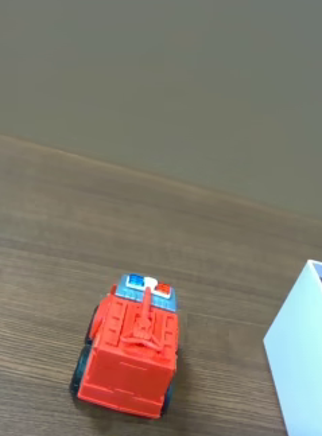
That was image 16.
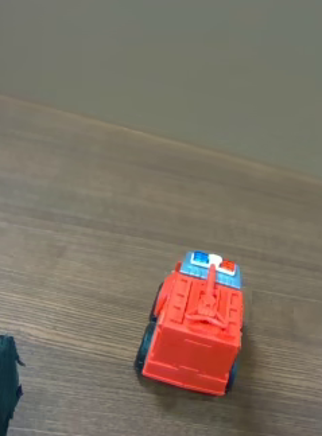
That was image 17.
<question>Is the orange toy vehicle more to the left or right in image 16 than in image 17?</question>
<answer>left</answer>
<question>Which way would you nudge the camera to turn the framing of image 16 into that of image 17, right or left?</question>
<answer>left</answer>
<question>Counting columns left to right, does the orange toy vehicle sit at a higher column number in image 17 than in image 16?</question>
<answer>yes</answer>
